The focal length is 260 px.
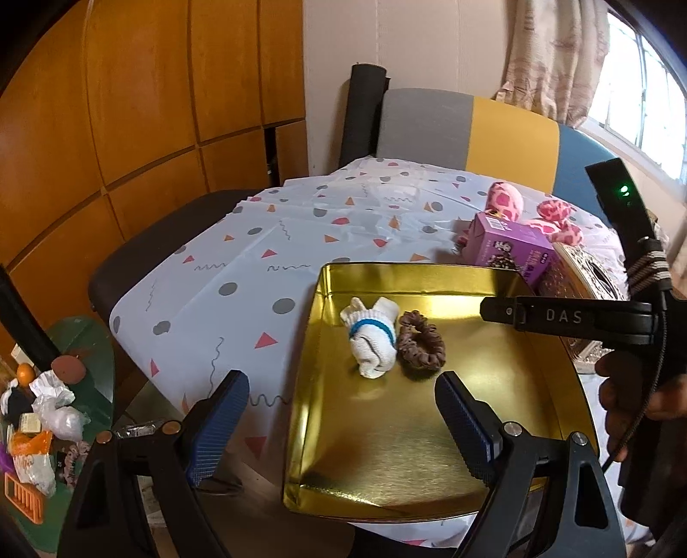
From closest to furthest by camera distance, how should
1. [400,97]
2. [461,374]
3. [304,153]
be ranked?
1. [461,374]
2. [400,97]
3. [304,153]

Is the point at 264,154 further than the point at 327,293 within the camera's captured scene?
Yes

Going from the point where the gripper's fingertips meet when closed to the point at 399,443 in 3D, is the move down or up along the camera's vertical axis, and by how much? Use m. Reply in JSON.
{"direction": "down", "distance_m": 0.095}

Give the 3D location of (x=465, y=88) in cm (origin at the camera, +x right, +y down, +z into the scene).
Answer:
(57.9, -98.6, 83.0)

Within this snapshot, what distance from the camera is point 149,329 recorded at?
0.314 meters

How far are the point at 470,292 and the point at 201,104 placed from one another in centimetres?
100.2

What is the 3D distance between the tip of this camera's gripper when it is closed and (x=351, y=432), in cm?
12.5

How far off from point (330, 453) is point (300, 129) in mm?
1504

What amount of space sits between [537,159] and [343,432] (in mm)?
1119

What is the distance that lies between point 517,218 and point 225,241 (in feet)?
1.834

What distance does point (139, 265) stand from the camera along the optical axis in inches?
17.81

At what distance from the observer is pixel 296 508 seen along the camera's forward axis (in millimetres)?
156

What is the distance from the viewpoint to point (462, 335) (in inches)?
11.79

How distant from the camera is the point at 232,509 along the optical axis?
572 millimetres

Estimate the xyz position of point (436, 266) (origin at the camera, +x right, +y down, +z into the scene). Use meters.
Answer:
(0.123, -0.043, 0.324)

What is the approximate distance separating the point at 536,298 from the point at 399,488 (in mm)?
182

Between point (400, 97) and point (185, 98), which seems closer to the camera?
point (185, 98)

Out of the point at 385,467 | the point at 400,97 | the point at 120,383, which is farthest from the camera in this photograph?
the point at 400,97

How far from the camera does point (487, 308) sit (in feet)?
0.583

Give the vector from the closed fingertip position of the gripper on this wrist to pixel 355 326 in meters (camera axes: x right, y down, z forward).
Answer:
(0.013, -0.010, 0.116)

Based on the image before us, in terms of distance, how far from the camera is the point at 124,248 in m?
0.520

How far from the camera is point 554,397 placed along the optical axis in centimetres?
21.0

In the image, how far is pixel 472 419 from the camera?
7.7cm

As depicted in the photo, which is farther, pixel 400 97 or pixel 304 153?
pixel 304 153

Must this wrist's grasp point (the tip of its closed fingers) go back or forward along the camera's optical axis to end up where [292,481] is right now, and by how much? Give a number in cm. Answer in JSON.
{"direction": "forward", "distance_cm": 3.2}

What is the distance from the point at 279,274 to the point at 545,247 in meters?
0.397

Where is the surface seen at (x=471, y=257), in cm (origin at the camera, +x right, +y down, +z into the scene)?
(18.7, -6.1, 34.4)
